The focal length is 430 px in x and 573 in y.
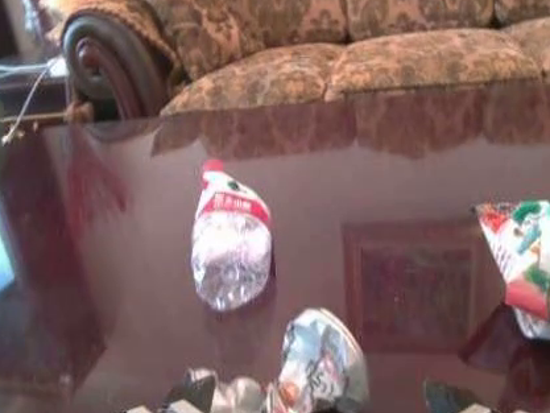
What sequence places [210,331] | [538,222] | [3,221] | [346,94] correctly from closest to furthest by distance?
[538,222]
[210,331]
[3,221]
[346,94]

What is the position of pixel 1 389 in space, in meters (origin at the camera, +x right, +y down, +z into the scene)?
(-0.235, 0.119, 0.369)

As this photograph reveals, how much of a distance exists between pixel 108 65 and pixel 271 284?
1.204 m

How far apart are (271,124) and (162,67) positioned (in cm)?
77.9

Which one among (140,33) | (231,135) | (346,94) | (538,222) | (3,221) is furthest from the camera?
(140,33)

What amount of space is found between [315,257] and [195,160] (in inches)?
14.19

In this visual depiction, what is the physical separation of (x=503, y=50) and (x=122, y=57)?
116.3cm

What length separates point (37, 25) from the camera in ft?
7.430

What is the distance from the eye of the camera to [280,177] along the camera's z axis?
626 mm

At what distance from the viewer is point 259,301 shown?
1.345ft

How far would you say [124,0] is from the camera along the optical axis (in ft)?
4.898

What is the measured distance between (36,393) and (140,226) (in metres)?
0.241

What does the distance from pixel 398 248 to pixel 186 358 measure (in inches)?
9.06

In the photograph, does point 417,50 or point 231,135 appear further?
point 417,50

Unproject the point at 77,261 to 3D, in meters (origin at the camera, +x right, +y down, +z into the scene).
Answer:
(-0.241, 0.051, 0.529)

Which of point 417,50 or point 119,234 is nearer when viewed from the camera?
point 119,234

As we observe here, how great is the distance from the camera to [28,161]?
2.857 ft

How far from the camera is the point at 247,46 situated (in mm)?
1722

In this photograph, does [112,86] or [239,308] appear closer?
[239,308]

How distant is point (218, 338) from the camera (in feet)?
1.242

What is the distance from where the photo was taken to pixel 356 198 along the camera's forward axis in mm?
540

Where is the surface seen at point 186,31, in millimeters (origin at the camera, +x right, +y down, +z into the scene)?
(-299, -447, 1509)

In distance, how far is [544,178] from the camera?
0.517 meters
